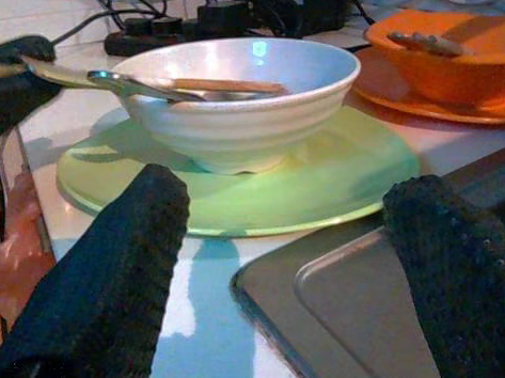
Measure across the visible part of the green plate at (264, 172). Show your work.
Actual size ≈ 22.3 cm
Edges: (60, 186), (417, 163)
Size in the image = √((417 − 60)² + (186 − 163)²) = 358 px
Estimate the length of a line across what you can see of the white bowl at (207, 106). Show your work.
Actual size ≈ 12.2 cm
Edges: (124, 106), (340, 106)
Size in the image = 340 − 124 = 216 px
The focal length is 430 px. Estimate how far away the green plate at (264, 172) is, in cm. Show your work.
Distance from the camera = focal length × actual size ÷ size in the image = 430 × 22.3 ÷ 358 = 26.8 cm
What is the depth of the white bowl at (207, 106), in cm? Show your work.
Distance from the camera = focal length × actual size ÷ size in the image = 430 × 12.2 ÷ 216 = 24.3 cm
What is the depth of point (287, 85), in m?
0.332
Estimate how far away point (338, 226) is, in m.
0.231
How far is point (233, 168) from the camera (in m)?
0.272
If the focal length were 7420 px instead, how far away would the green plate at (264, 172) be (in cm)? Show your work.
Distance from the camera = focal length × actual size ÷ size in the image = 7420 × 22.3 ÷ 358 = 462.2 cm
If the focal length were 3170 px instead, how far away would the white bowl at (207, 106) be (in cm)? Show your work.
Distance from the camera = focal length × actual size ÷ size in the image = 3170 × 12.2 ÷ 216 = 179.0 cm
